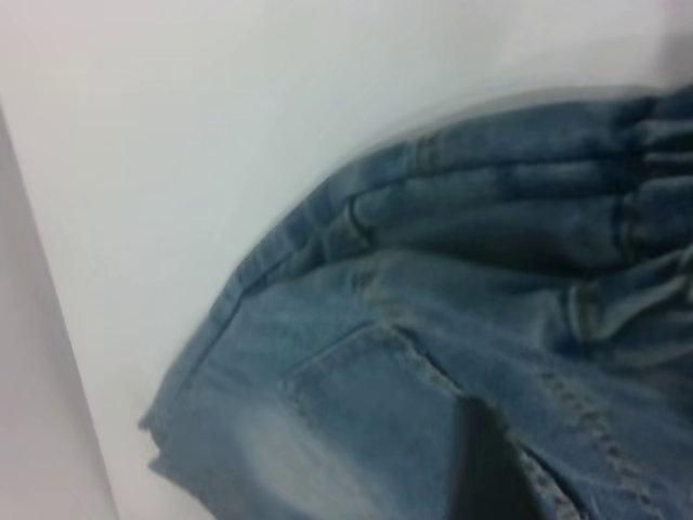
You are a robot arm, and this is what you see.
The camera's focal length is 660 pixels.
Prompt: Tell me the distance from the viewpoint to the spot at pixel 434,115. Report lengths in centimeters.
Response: About 17.6 cm.

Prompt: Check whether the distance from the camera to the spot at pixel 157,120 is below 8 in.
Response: no

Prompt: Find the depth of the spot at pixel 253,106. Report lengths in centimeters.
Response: The spot at pixel 253,106 sits about 21.9 cm away.

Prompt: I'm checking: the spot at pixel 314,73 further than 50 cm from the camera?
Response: no

